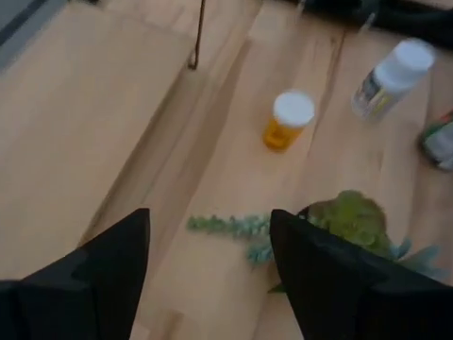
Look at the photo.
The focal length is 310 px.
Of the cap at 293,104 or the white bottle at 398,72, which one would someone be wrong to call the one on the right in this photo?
the cap
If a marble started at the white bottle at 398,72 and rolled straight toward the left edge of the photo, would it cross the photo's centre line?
yes
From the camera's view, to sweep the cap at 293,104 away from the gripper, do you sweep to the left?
no
